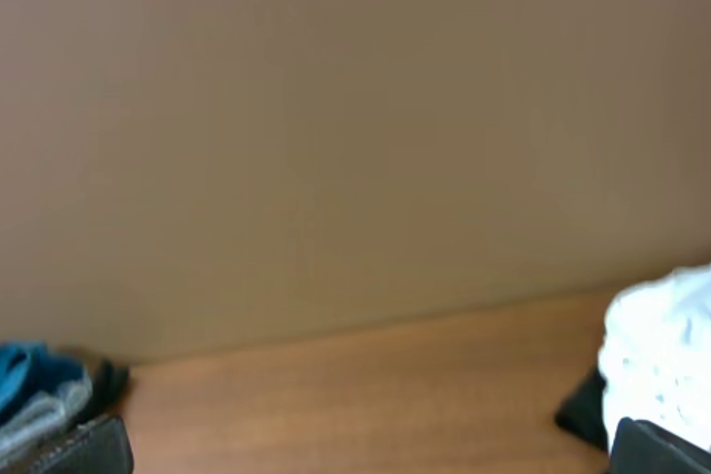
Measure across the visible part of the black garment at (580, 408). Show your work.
True span ≈ 3.7 cm
Opposite edges: (558, 410), (601, 408)
Span in pixels = √((601 - 558)² + (410 - 408)²) = 43 px
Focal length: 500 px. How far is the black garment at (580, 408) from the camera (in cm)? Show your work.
Distance from the camera = focal length · true span / span in pixels = 500 · 3.7 / 43 = 43.0 cm
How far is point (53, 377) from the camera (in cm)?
61.4
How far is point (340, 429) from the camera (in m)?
0.519
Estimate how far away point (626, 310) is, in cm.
55.1
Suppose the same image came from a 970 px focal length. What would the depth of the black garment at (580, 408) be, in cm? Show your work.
Distance from the camera = focal length · true span / span in pixels = 970 · 3.7 / 43 = 83.5 cm
